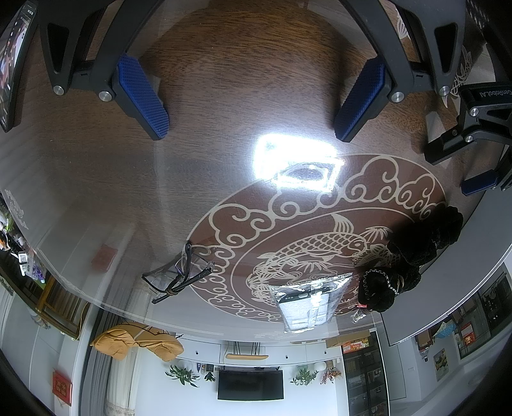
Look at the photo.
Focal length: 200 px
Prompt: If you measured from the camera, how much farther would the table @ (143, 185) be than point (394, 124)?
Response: 34 millimeters.

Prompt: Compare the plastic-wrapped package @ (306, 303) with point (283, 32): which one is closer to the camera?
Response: Point (283, 32).

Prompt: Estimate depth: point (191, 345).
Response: 2239 millimeters.

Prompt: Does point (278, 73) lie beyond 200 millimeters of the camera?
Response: No.

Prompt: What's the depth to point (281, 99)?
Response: 109 millimeters.

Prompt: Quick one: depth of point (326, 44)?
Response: 86 millimeters.

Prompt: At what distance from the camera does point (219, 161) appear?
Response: 136 millimeters.

